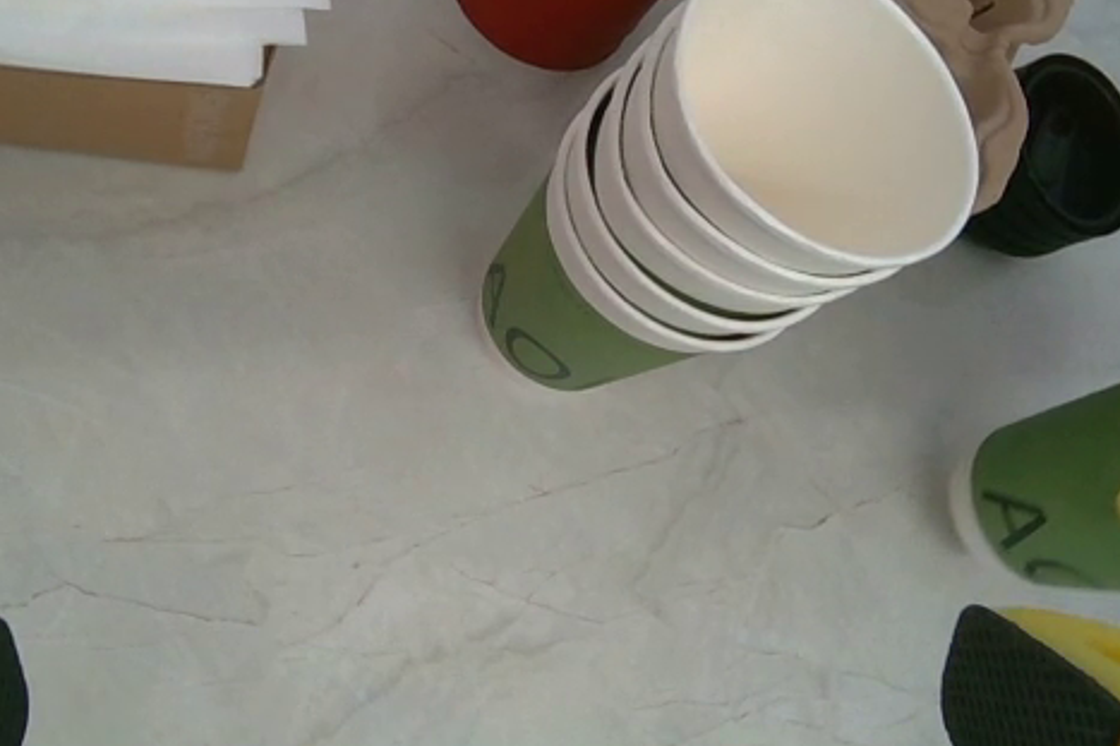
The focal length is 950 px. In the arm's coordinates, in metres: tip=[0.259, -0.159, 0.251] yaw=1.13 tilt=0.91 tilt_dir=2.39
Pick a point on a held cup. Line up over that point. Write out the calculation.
Held cup: pixel (1066, 502)
Spot straight below the gripper: (208, 689)
Gap right in the picture: about 0.285 m
Gap up in the picture: about 0.060 m
Picture right, in the arm's axes = (cos(yaw), sin(yaw)) = (cos(1.13), sin(1.13)) = (0.427, 0.904)
Picture up, in the arm's axes = (-sin(yaw), cos(yaw)) = (-0.904, 0.427)
Move = gap right * picture right + gap up * picture up = 0.285 * (0.427, 0.904) + 0.060 * (-0.904, 0.427) = (0.067, 0.283) m
Goal = tip + move = (0.259, -0.159) + (0.067, 0.283) = (0.326, 0.124) m
Distance to move = sqrt(0.067^2 + 0.283^2) = 0.291 m
Lined up before the move (within 0.02 m)? 0.291 >= 0.02, so no
